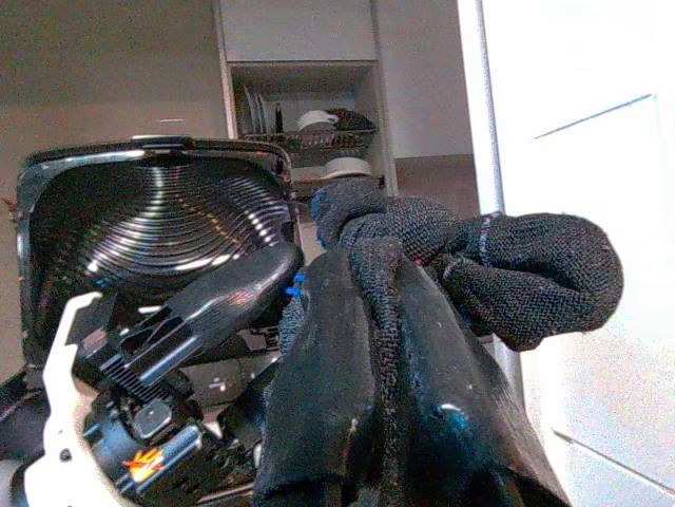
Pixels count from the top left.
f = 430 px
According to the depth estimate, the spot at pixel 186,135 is 68.2 centimeters from the camera.
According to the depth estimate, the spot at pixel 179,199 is 69.4 centimeters from the camera.
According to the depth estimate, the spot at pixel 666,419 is 28.5 centimeters from the camera.
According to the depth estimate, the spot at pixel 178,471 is 13.2 centimeters from the camera.
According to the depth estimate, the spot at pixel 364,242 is 8.7 centimeters from the camera.
